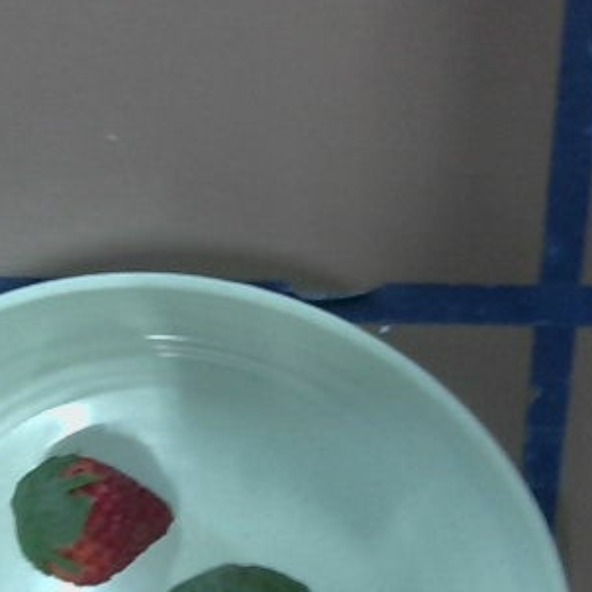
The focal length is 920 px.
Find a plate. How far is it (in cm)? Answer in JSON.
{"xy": [304, 453], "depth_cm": 22.1}
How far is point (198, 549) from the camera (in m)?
0.23
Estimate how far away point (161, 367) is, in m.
0.21
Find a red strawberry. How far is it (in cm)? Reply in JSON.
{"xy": [85, 518], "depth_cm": 20.4}
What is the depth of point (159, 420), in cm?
22.2
